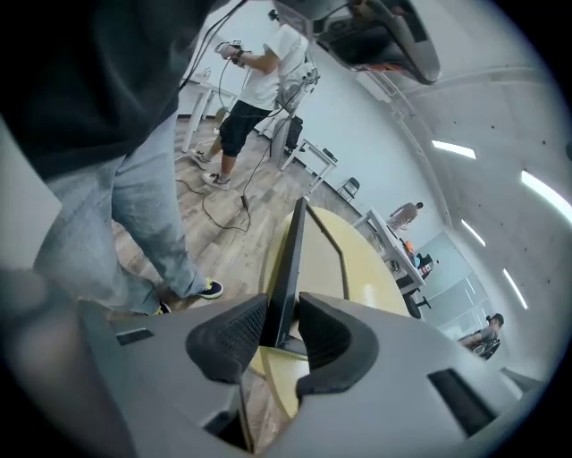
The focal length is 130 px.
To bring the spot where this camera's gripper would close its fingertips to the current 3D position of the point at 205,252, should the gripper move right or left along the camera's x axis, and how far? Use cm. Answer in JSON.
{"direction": "left", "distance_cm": 52.8}

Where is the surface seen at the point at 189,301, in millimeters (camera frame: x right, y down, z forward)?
(-512, 401, 595)

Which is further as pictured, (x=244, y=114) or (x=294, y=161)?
(x=294, y=161)

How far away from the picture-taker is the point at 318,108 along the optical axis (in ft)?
9.999

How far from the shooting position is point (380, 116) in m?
2.712

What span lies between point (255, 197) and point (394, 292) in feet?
4.963

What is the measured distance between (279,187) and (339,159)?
279.4 cm

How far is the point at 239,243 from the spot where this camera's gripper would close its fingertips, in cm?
100.9

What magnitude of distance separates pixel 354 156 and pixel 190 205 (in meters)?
4.336

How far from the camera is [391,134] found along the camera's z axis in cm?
289.0

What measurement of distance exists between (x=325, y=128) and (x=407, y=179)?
3.105m

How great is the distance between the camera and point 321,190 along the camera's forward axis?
3.437m

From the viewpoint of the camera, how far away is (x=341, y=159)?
12.135 ft

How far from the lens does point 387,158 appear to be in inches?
129.73

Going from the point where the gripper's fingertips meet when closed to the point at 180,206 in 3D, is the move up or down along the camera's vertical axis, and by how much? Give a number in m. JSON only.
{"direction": "up", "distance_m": 0.218}

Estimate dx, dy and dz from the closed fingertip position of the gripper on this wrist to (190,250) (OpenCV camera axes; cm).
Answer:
(-60.4, 9.6, 67.2)

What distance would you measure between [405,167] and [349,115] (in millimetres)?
2367

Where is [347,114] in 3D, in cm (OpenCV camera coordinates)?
(176.9, -315.9, 295.6)

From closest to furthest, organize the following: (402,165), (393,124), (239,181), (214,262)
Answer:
(214,262) → (239,181) → (393,124) → (402,165)

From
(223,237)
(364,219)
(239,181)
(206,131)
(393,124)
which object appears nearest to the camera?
(223,237)

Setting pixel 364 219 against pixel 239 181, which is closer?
pixel 364 219

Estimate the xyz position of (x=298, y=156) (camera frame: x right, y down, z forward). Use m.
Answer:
(0.451, -2.158, 3.870)

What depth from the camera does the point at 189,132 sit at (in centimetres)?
121.3

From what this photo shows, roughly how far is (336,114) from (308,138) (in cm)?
105.6

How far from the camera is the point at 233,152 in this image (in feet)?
3.526

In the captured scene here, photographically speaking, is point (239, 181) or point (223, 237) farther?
point (239, 181)

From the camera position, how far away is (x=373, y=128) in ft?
9.717
